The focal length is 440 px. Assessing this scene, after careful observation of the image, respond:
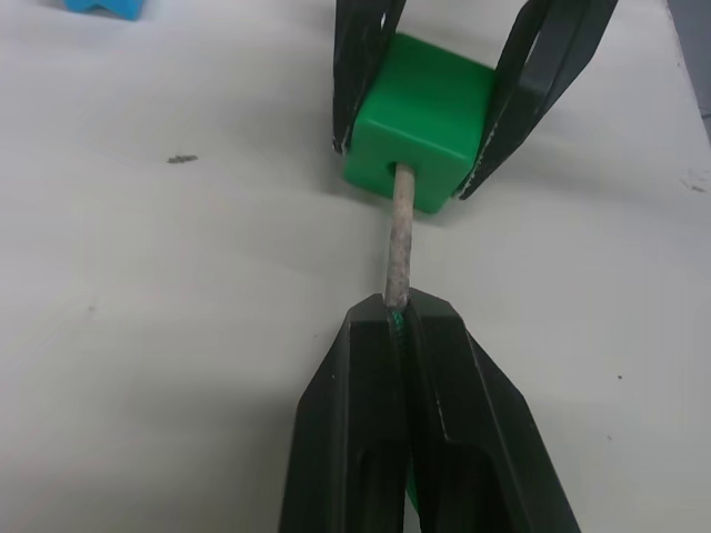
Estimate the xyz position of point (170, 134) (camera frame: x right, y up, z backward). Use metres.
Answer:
(-0.052, 0.036, -0.122)

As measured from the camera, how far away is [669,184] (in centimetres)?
14.0

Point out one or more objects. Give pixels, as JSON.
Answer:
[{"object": "lace", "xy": [397, 238]}]

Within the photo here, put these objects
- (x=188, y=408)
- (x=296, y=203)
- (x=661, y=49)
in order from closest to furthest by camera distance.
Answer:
1. (x=188, y=408)
2. (x=296, y=203)
3. (x=661, y=49)

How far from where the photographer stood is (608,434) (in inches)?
3.80

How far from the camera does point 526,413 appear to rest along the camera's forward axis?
64mm

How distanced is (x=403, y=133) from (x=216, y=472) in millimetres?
78

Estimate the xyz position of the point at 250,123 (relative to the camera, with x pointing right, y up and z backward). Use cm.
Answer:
(-3.1, 4.1, -12.7)

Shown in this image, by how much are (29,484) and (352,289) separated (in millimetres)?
72

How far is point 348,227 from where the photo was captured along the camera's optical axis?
11.4 centimetres

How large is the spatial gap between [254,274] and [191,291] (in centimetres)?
1.5

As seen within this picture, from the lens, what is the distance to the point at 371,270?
0.354ft

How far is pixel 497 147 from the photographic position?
0.320 feet

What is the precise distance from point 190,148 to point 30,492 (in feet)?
0.281

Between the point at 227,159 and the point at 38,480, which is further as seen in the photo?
the point at 227,159

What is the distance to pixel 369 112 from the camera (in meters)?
0.094

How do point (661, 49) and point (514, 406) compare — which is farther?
point (661, 49)

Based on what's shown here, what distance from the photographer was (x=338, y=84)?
9.7cm
